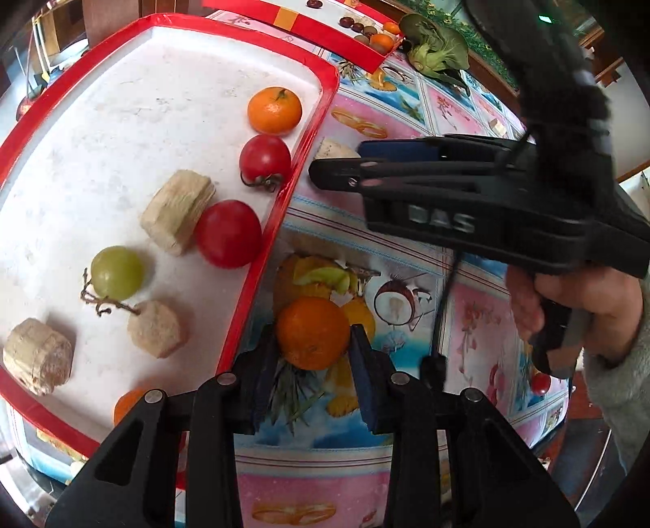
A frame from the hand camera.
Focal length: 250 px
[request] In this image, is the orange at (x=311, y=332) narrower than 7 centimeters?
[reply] Yes.
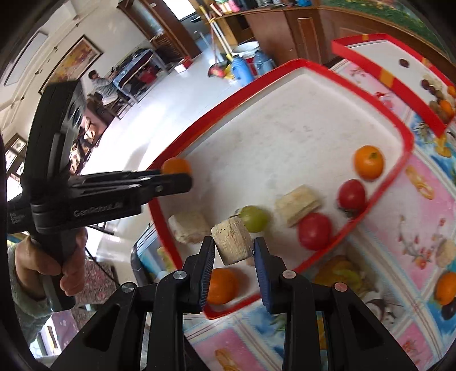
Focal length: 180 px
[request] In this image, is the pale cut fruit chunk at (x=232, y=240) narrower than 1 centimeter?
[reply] No.
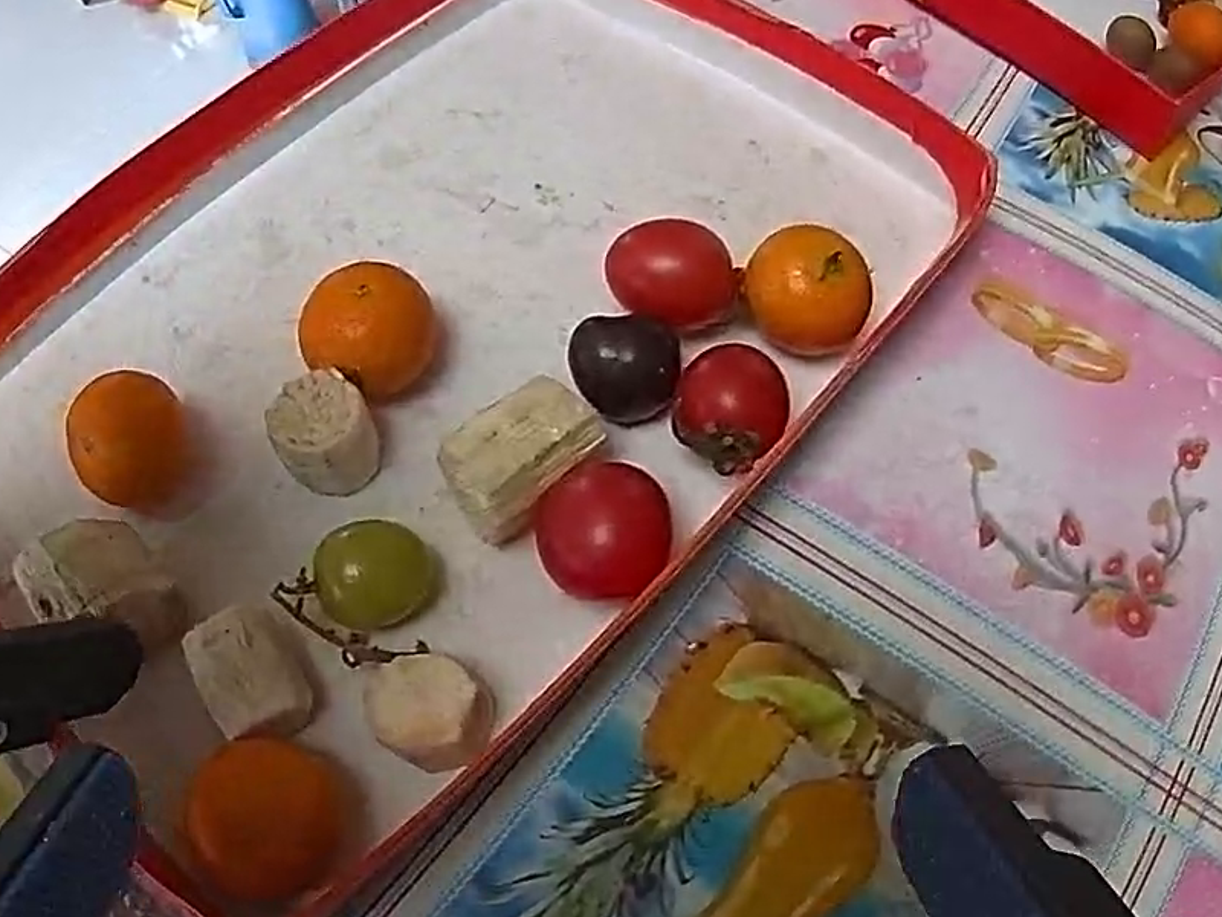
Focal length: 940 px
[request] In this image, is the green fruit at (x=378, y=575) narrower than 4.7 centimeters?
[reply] Yes.
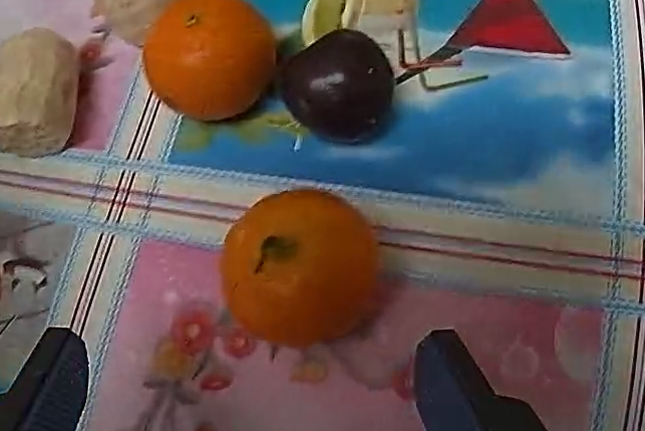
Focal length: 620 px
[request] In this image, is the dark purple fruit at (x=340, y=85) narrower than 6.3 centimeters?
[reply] Yes.
